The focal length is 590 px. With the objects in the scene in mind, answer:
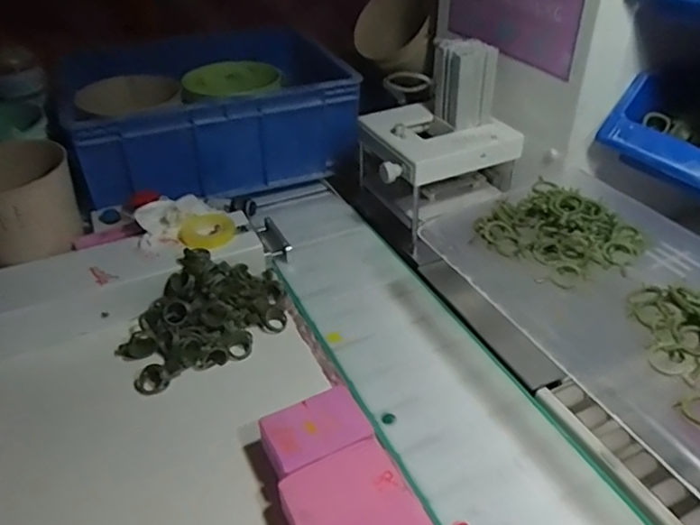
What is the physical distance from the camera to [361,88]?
0.692 m

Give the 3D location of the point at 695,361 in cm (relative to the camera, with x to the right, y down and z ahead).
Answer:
(20.3, 5.8, 34.7)

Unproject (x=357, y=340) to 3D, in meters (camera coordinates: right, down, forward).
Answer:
(0.007, 0.067, 0.507)

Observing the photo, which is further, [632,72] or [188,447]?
[188,447]

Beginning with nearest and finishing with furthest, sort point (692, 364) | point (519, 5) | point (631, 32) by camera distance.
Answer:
point (692, 364) < point (631, 32) < point (519, 5)

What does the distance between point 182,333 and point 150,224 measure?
0.125 meters

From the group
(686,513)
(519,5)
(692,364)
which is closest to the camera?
(692,364)

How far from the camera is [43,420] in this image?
0.541 meters

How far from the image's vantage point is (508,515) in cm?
37.2

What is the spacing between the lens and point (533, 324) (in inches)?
15.54

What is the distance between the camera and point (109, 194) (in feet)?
2.100

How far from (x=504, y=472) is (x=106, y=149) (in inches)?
18.74

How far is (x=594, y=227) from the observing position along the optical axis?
0.429 metres

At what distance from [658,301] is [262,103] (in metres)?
0.441

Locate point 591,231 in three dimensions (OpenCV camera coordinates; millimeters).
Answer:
(174, -22, 427)

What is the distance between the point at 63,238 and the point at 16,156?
0.270ft

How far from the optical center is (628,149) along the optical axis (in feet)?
1.672

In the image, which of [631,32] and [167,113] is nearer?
[631,32]

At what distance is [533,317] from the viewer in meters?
0.398

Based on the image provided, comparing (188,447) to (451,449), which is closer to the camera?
(451,449)

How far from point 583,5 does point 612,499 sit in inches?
15.36

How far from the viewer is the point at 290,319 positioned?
0.527 metres

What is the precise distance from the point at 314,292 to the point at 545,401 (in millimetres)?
221
